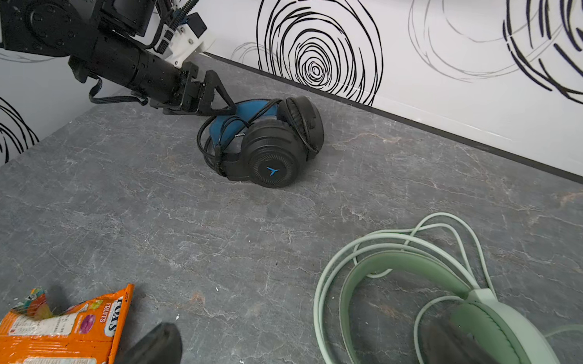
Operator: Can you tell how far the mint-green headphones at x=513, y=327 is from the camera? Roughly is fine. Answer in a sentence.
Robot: The mint-green headphones at x=513, y=327 lie at roughly 21 centimeters from the camera.
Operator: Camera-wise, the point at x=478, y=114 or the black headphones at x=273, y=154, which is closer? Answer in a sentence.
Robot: Of the point at x=478, y=114 and the black headphones at x=273, y=154, the one in front from the camera's view is the black headphones at x=273, y=154.
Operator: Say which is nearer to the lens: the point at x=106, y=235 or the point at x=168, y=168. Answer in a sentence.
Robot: Of the point at x=106, y=235 and the point at x=168, y=168, the one in front from the camera's view is the point at x=106, y=235.
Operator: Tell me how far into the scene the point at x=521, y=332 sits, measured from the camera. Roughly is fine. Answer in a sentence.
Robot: Measured from the camera, the point at x=521, y=332 is 21 centimeters away.
